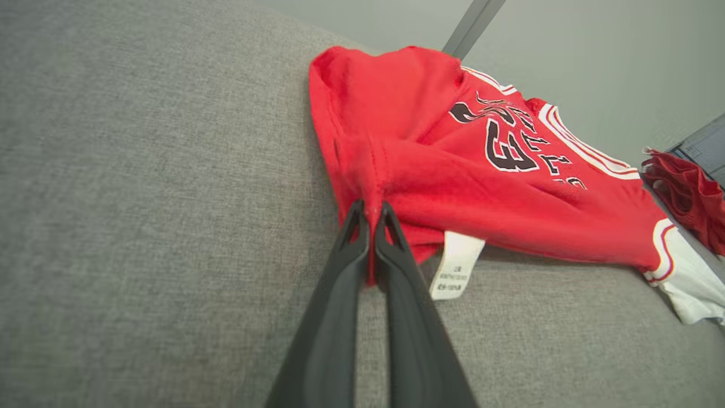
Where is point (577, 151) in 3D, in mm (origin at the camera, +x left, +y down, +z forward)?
(-246, -51, 308)

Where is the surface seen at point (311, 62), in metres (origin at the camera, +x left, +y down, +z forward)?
(0.038, -0.102, 0.209)

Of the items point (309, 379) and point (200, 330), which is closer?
point (309, 379)

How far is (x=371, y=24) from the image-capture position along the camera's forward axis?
53.9cm

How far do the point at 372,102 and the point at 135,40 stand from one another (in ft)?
0.47

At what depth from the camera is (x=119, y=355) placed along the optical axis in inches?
3.10

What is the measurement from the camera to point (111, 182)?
104mm

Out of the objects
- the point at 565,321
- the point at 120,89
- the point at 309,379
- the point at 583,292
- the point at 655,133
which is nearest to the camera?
the point at 309,379

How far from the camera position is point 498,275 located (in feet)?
0.51

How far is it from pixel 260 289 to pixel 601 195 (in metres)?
0.30

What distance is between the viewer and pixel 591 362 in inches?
5.87

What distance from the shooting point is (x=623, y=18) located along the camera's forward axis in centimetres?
57.2

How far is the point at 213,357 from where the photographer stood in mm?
88

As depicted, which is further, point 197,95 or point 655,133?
point 655,133

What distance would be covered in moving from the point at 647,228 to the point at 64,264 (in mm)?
397

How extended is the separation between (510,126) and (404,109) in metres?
0.13

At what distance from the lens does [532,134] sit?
28.0 centimetres

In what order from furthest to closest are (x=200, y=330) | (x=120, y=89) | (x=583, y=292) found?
1. (x=583, y=292)
2. (x=120, y=89)
3. (x=200, y=330)

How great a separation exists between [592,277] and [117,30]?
0.35 metres

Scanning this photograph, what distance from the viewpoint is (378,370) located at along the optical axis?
10.5 centimetres

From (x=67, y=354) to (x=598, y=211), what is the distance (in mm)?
325

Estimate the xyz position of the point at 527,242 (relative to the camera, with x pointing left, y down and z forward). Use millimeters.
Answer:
(-95, 27, 157)

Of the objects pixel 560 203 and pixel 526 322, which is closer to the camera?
pixel 526 322
